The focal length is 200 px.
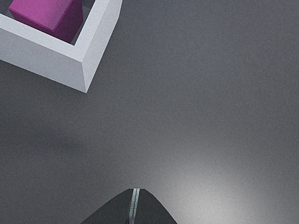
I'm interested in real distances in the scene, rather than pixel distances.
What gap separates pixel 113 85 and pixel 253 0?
0.228 m

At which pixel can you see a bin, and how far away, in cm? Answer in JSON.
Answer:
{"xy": [57, 52], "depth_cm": 11.7}

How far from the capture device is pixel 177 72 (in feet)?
0.768

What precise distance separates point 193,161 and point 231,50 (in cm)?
14.9

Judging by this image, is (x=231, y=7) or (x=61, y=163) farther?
(x=231, y=7)

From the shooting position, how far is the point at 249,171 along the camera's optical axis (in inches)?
9.62

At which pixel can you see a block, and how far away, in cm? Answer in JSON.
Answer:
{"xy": [50, 16], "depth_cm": 15.2}

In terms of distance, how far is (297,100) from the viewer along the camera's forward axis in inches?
10.95

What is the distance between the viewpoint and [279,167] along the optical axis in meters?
0.257

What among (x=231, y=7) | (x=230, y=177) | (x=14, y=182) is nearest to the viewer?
(x=14, y=182)

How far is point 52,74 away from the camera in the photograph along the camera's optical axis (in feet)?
0.570

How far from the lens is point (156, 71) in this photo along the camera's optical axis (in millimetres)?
227

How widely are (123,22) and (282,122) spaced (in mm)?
236

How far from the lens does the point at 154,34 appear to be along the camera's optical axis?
232 mm

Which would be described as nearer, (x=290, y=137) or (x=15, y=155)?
(x=15, y=155)

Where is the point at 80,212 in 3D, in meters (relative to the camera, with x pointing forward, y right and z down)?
(0.190, -0.064, 0.094)

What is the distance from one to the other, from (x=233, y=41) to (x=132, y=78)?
0.468 ft

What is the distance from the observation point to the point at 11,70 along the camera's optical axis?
18.9 cm

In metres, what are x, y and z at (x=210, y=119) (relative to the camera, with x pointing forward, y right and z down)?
(0.238, 0.071, 0.008)
